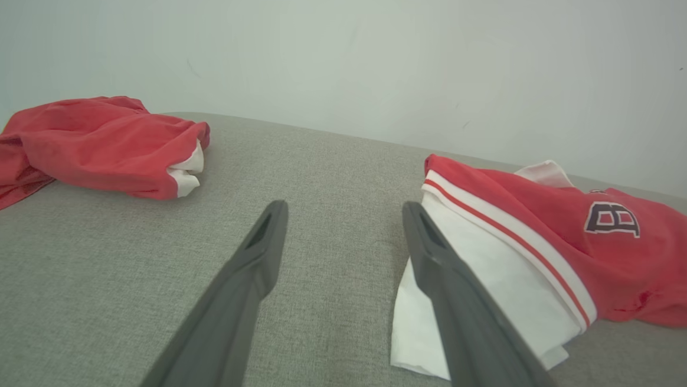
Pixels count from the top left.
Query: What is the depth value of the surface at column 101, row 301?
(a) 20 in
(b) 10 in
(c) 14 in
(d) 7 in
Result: (d)
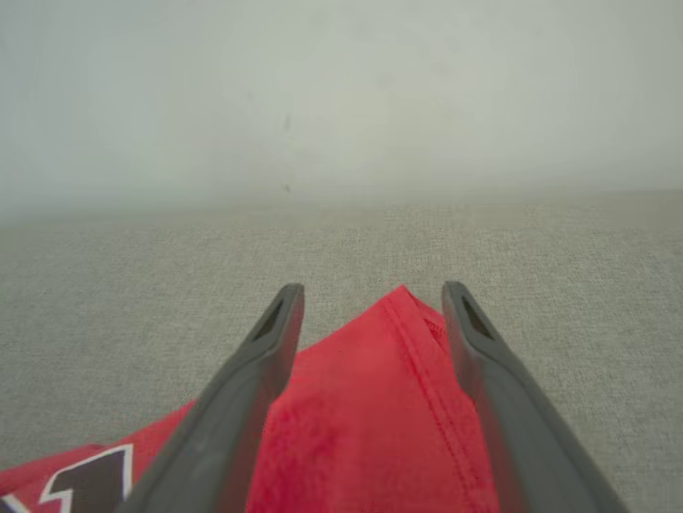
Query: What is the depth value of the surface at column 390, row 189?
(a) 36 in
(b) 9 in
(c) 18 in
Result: (c)
